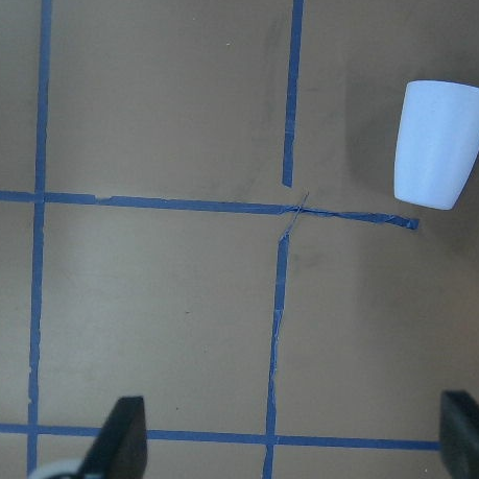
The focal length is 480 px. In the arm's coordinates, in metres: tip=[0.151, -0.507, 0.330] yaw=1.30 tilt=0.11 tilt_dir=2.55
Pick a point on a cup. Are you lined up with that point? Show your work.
Cup: at (445, 118)
Spot straight below the gripper: (257, 287)
Offset right in the image ≈ 0.162 m
Offset up in the image ≈ 0.151 m
Image right, in the arm's axes = (cos(yaw), sin(yaw)) = (cos(1.30), sin(1.30)) = (0.267, 0.964)
Image up, in the arm's axes = (-sin(yaw), cos(yaw)) = (-0.964, 0.267)
Move = offset right × image right + offset up × image up = 0.162 × (0.267, 0.964) + 0.151 × (-0.964, 0.267) = (-0.102, 0.196) m
Target = tip + move = (0.151, -0.507) + (-0.102, 0.196) = (0.049, -0.311) m
Length of the move = √((-0.102)² + 0.196²) = 0.221 m
Lined up (within 0.02 m)? 0.221 ≥ 0.02, so no
